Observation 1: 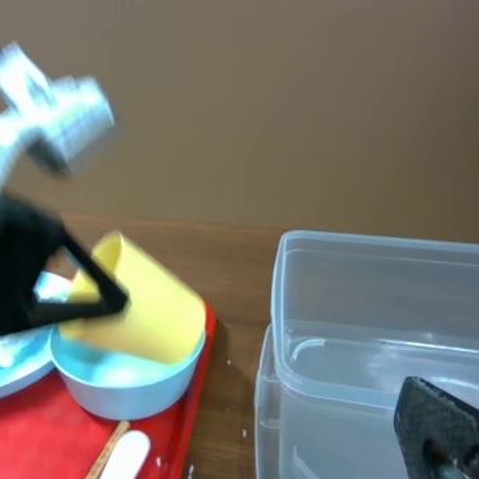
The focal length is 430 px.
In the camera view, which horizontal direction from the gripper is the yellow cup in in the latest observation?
left
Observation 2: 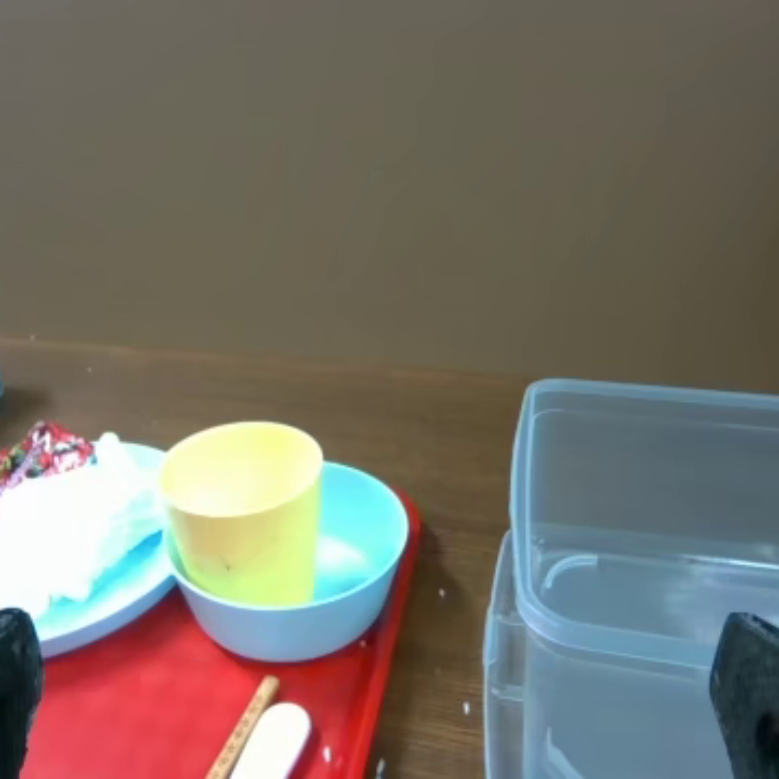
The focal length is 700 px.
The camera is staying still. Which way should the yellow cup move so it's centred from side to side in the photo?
right
